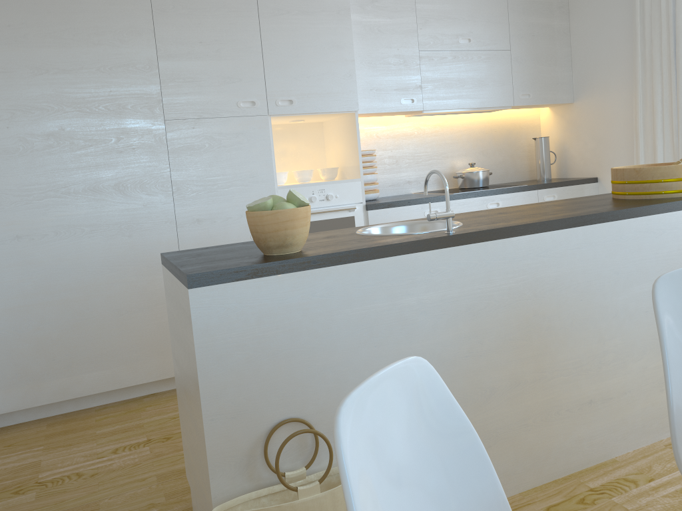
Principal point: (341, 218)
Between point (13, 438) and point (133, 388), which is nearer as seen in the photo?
point (13, 438)

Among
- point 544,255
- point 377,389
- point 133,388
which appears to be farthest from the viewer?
point 133,388

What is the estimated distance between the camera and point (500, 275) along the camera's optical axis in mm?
2010

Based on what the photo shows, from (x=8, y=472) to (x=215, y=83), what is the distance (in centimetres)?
218

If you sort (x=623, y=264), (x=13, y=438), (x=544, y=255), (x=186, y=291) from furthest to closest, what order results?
(x=13, y=438), (x=623, y=264), (x=544, y=255), (x=186, y=291)

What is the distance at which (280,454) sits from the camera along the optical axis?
62.5 inches

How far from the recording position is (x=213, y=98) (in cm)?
338

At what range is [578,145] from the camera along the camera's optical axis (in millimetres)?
4723

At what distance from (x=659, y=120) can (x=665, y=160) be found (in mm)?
275

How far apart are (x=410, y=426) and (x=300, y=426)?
0.93 metres

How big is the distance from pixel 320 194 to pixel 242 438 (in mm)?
2163

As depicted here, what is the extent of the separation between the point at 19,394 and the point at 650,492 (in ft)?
9.55

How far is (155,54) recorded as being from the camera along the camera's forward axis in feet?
10.6

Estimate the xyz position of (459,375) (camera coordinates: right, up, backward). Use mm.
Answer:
(396, -524, -1961)

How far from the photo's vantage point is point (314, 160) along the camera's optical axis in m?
4.26

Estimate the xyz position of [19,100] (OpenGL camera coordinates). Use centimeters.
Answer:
(-163, 60, -299)

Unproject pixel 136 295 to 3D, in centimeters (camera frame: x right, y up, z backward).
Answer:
(-113, -42, -326)

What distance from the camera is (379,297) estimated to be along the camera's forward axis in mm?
1830

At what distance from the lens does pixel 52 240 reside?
10.1 feet

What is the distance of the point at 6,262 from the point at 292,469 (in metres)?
2.07

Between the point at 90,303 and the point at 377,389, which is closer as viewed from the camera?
the point at 377,389

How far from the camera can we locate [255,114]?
3.48 metres

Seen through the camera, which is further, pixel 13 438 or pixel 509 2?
pixel 509 2
